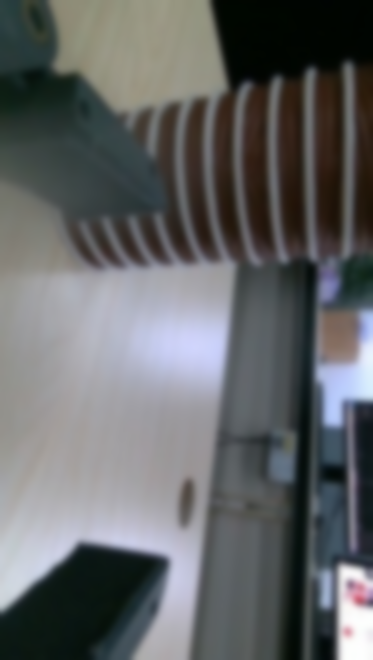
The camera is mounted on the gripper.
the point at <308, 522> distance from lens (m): 1.279
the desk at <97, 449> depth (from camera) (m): 0.255
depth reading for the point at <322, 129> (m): 0.174
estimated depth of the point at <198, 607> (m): 1.287
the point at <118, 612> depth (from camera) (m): 0.076
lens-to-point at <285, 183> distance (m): 0.182
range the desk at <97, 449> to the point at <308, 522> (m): 1.229
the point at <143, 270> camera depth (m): 0.329
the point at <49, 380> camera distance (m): 0.211
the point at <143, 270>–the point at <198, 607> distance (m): 1.335
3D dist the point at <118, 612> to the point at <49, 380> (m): 0.149
